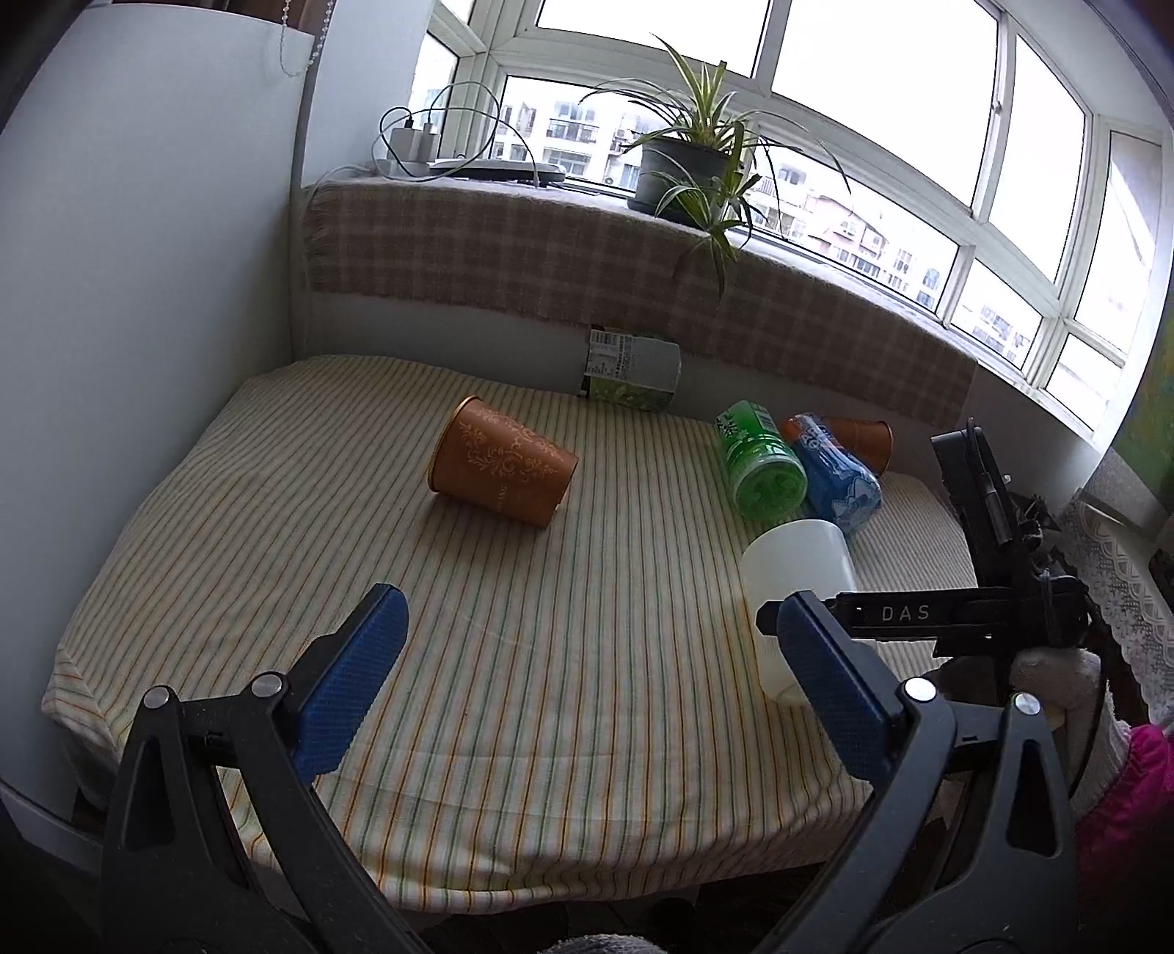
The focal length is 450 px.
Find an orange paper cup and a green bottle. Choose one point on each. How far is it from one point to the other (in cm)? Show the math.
Orange paper cup: pixel (507, 470), depth ≈ 27.7 cm
Green bottle: pixel (760, 463), depth ≈ 34.0 cm
Difference across the image ≈ 18.7 cm
Depth difference = 34.0 − 27.7 = 6.3 cm
Straight-line distance = √(difference across the image² + depth difference²) = √(18.7² + 6.3²) = 19.7 cm
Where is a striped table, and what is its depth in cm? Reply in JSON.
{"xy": [514, 661], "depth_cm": 22.3}
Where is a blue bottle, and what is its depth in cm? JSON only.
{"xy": [837, 474], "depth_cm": 36.7}
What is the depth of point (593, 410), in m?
0.461
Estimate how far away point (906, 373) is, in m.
0.506
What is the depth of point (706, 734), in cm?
20.7
